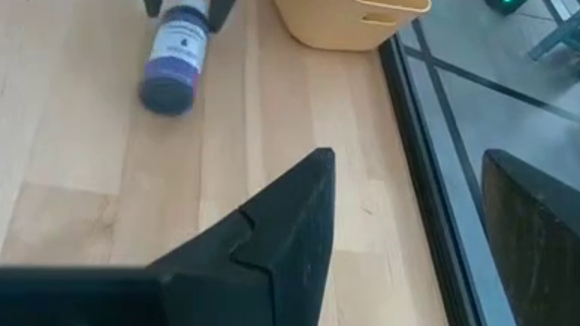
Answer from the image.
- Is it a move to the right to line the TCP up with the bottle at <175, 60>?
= no
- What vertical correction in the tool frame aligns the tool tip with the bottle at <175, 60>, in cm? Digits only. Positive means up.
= -2.9
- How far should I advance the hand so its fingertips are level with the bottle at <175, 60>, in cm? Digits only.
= 20.0
